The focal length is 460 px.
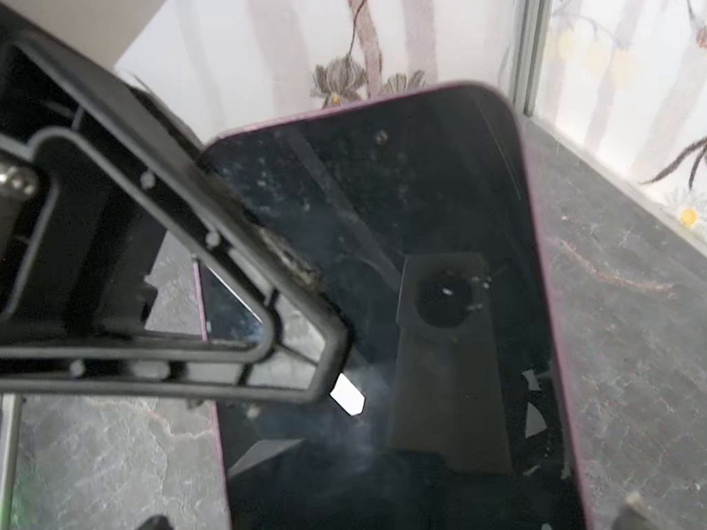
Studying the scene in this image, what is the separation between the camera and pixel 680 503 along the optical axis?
328 millimetres

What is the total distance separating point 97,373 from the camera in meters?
0.092

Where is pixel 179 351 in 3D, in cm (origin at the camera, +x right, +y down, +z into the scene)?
(-3.3, 1.6, 9.2)

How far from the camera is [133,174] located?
0.301 feet

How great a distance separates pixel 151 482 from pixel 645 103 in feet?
2.144

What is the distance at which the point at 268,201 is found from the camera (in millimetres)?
104

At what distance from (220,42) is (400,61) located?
23.9 cm

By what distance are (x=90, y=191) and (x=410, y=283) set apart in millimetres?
68

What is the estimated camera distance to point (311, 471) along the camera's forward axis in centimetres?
10.4

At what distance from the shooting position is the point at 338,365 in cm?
9.0

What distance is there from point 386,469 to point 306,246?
4.8cm

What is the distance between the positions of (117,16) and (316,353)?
92 mm

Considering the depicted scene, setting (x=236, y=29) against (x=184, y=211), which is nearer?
(x=184, y=211)

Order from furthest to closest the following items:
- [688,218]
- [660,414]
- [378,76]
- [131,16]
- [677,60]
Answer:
1. [378,76]
2. [688,218]
3. [677,60]
4. [660,414]
5. [131,16]

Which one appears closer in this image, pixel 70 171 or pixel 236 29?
pixel 70 171

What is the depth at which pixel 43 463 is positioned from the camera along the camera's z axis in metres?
0.426

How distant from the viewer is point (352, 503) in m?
0.101

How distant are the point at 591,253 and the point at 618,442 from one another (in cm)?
21.3

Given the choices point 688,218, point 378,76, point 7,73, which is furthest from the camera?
point 378,76

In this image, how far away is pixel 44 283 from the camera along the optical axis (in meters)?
0.098

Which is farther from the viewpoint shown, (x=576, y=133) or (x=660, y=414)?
(x=576, y=133)

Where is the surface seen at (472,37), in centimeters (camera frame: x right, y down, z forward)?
(17.4, -30.6, 66.5)

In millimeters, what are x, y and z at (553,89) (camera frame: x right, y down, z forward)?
(304, -246, 683)
